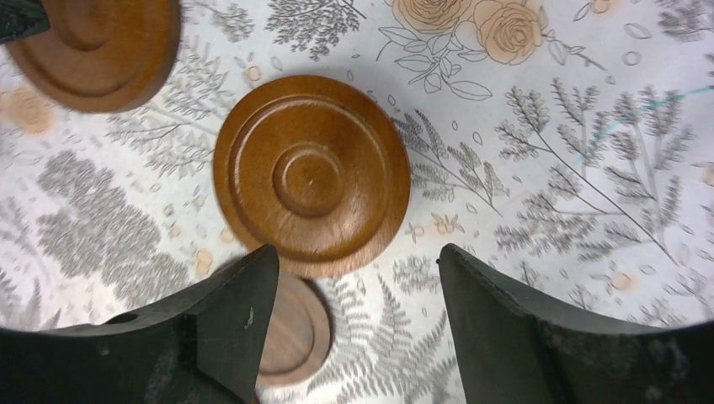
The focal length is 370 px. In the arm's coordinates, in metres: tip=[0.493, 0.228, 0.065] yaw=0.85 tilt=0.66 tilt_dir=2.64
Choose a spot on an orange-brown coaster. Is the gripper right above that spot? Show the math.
Orange-brown coaster: at (311, 163)
Where the gripper would land: (374, 220)
Offset right in the image ≈ -0.034 m
Offset up in the image ≈ 0.030 m
Image right, in the arm's axes = (cos(yaw), sin(yaw)) = (cos(0.85), sin(0.85)) = (0.660, 0.751)
Image up, in the arm's axes = (-sin(yaw), cos(yaw)) = (-0.751, 0.660)
Move = offset right * image right + offset up * image up = -0.034 * (0.660, 0.751) + 0.030 * (-0.751, 0.660) = (-0.045, -0.006) m
Goal = tip + move = (0.493, 0.228) + (-0.045, -0.006) = (0.448, 0.222) m
Distance to move = sqrt((-0.045)^2 + (-0.006)^2) = 0.045 m
Lined up (within 0.02 m)? 0.045 >= 0.02, so no
